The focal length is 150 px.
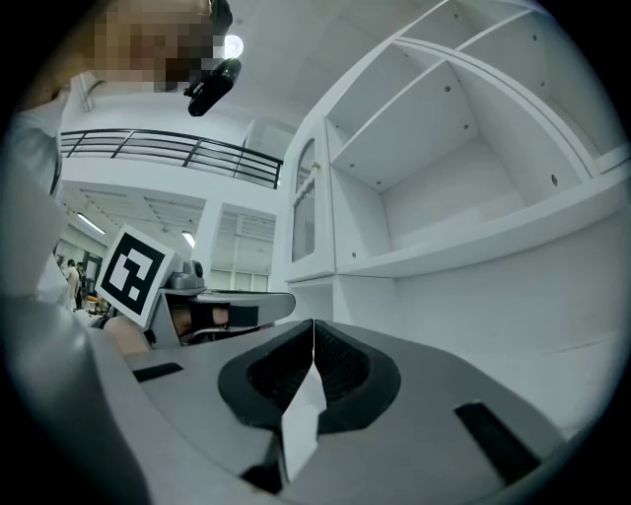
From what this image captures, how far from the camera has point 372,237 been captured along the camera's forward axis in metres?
0.409

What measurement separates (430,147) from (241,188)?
2179 millimetres

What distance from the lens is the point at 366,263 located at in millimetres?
249

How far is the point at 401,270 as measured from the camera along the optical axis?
11.18 inches

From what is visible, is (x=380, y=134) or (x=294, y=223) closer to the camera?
(x=380, y=134)

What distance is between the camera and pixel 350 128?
53.3 centimetres

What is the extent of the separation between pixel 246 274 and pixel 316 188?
18.115 feet

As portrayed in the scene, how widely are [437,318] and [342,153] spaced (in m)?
0.495

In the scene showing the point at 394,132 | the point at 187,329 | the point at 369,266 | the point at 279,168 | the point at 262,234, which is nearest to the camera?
the point at 187,329

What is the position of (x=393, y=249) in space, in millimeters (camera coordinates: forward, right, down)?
(448, 250, -3)

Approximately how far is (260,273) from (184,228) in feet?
9.892

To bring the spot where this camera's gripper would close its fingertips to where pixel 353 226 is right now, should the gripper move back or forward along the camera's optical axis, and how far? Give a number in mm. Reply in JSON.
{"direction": "forward", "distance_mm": 271}

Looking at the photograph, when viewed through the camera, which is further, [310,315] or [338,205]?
[310,315]

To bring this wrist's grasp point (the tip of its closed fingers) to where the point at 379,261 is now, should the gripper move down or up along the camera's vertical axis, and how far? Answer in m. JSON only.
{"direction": "up", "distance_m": 0.034}

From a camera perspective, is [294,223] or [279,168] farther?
[279,168]

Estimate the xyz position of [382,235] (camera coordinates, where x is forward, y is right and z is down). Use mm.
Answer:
(441, 205, -46)

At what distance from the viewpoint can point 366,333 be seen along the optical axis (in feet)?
0.271

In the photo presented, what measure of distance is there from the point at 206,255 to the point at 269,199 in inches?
45.42

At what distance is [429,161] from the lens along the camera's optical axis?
346 mm

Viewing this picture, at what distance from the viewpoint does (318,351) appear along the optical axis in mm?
98

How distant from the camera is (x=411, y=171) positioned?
39.7 cm

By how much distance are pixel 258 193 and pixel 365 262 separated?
2.155 m

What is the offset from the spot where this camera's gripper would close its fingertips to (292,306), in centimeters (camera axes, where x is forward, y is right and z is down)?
(4.0, -1.8, 0.5)

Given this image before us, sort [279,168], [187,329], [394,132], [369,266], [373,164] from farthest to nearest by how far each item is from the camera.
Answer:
[279,168], [373,164], [394,132], [369,266], [187,329]

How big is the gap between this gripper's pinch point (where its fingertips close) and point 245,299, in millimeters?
58

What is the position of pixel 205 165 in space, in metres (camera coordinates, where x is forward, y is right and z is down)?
(1.880, -1.777, -1.366)

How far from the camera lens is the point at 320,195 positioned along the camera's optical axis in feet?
1.293
